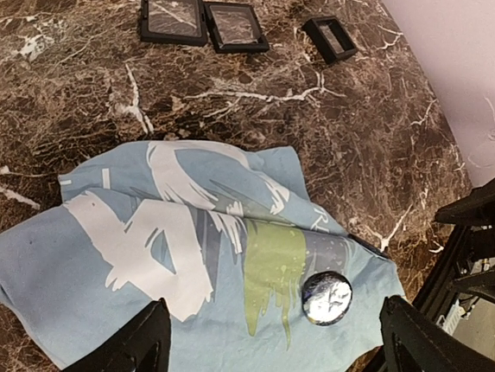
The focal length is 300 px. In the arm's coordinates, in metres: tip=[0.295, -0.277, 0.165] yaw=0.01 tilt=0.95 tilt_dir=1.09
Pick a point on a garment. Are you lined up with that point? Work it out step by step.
Garment: pixel (211, 227)
Where the gripper would land if lowered vertically: (184, 300)
Offset right in the picture ~ 0.012 m
Offset up in the picture ~ 0.047 m
Picture right, in the arm's axes = (cos(yaw), sin(yaw)) = (cos(0.01), sin(0.01)) = (1.000, 0.010)
Picture up, in the arm's axes = (-sin(yaw), cos(yaw)) = (-0.010, 1.000)
Move = offset right * picture right + offset up * picture up = 0.012 * (1.000, 0.010) + 0.047 * (-0.010, 1.000) = (0.012, 0.047) m
Target = tip + move = (0.295, -0.277) + (0.012, 0.047) = (0.307, -0.230) m
Length of the move = sqrt(0.012**2 + 0.047**2) = 0.049 m
Lined up (within 0.02 m)? 0.049 >= 0.02, so no
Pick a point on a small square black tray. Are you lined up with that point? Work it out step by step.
Small square black tray: pixel (333, 43)
Where the gripper would land if lowered vertically: (184, 300)
Offset right in the picture ~ 0.208 m
Offset up in the picture ~ 0.339 m
Picture right, in the arm's axes = (cos(yaw), sin(yaw)) = (cos(0.01), sin(0.01)) = (1.000, 0.010)
Picture up, in the arm's axes = (-sin(yaw), cos(yaw)) = (-0.010, 1.000)
Move = offset right * picture right + offset up * picture up = 0.208 * (1.000, 0.010) + 0.339 * (-0.010, 1.000) = (0.205, 0.341) m
Target = tip + move = (0.295, -0.277) + (0.205, 0.341) = (0.500, 0.064) m
Length of the move = sqrt(0.205**2 + 0.341**2) = 0.398 m
Lined up (within 0.02 m)? 0.398 >= 0.02, so no
